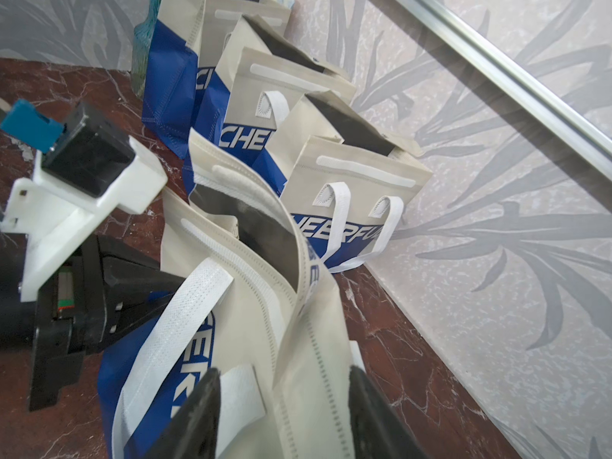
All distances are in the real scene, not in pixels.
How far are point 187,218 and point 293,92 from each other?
9.78 inches

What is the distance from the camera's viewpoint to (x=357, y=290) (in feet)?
1.816

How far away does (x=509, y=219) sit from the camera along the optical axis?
1.583ft

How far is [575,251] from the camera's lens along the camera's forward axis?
17.58 inches

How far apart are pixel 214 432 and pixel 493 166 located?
0.548 m

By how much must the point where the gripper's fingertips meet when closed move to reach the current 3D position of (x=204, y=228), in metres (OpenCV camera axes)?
(-0.060, -0.052, 0.071)

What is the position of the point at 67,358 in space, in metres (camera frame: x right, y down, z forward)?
(-0.126, 0.063, 0.124)

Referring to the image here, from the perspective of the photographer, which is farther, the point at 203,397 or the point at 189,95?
the point at 189,95

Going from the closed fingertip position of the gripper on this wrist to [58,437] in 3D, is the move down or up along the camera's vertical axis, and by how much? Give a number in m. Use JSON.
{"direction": "down", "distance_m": 0.129}

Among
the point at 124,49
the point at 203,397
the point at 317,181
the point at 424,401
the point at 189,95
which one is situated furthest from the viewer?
the point at 124,49

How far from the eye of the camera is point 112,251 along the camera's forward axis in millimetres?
166

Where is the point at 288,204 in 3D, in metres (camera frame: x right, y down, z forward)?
(-0.020, -0.024, 0.272)

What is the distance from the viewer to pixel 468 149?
0.485 m

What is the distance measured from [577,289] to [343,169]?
0.465 metres

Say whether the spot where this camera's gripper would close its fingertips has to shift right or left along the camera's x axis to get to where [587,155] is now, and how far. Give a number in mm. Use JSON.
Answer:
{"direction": "right", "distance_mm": 381}

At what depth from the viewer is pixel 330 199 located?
297 millimetres

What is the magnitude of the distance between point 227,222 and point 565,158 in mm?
514

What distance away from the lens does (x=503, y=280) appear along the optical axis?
512 mm

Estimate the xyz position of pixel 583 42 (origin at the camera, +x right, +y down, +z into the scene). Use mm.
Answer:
(369, -233, 383)

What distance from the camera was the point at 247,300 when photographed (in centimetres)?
15.9

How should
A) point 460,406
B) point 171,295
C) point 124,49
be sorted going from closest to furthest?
point 171,295 < point 460,406 < point 124,49

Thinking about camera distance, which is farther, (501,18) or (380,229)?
(501,18)

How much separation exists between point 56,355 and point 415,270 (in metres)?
0.605

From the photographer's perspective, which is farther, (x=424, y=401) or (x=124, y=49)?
(x=124, y=49)

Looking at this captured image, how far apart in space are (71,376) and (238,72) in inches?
11.96

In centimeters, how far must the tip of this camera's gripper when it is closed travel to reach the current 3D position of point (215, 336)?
9.4

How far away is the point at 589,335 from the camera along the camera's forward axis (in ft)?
1.532
